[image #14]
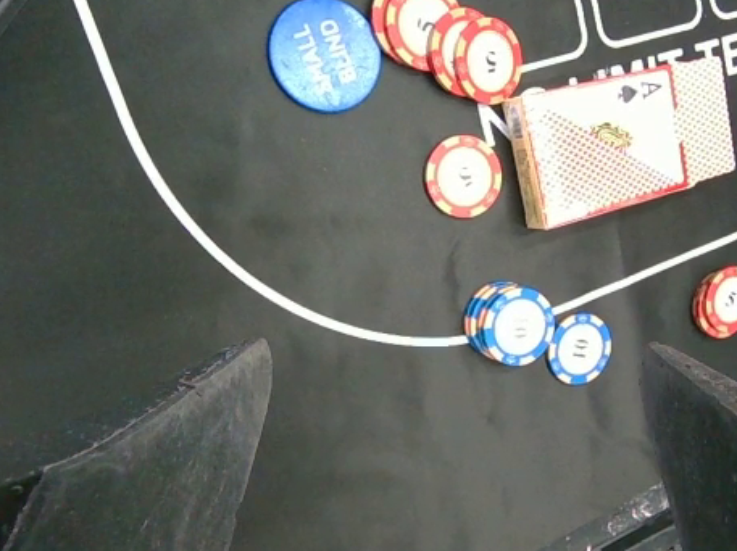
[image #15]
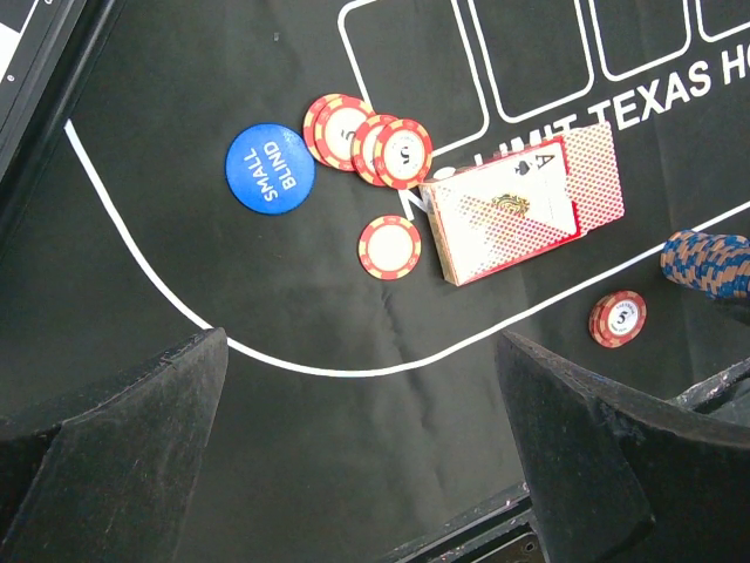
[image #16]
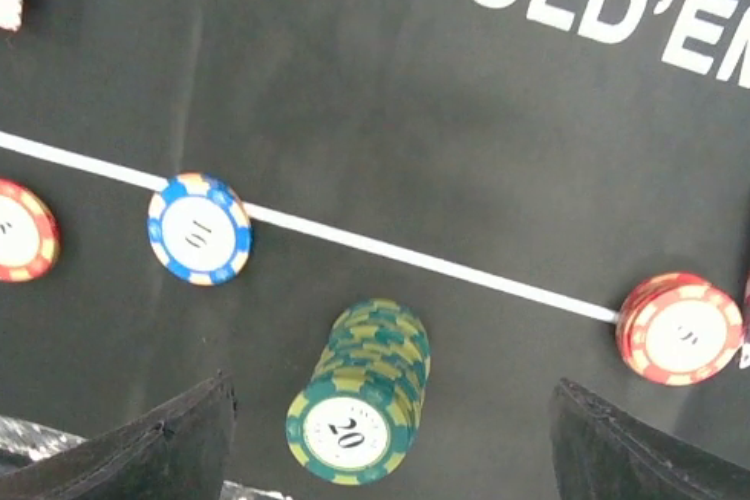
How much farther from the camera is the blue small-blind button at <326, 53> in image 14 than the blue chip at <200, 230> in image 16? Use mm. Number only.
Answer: 47
